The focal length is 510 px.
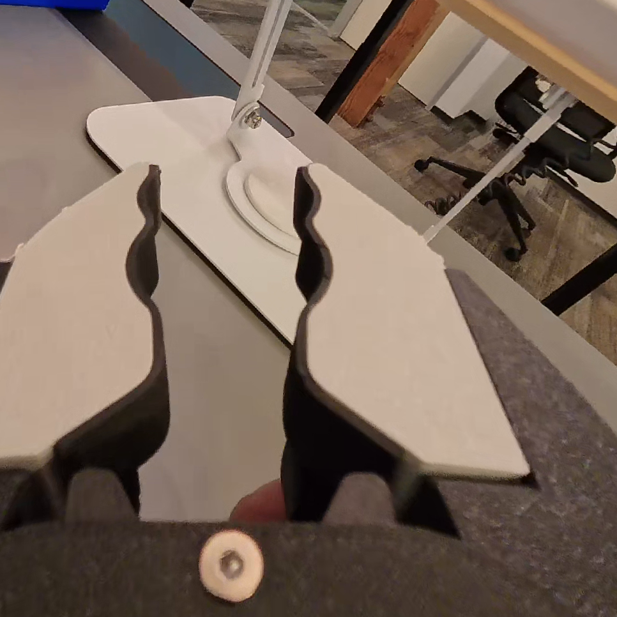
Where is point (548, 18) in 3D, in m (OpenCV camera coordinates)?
(0.083, -0.105, 0.182)

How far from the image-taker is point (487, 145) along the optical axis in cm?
391.0

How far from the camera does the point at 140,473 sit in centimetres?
17.3

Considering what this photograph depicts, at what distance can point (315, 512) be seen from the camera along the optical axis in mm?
193

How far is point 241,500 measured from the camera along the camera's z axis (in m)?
0.190

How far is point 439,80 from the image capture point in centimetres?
365.0

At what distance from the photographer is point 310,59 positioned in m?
3.098

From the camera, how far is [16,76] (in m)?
0.254

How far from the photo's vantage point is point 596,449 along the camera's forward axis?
0.247 feet

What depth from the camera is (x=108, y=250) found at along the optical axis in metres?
0.089
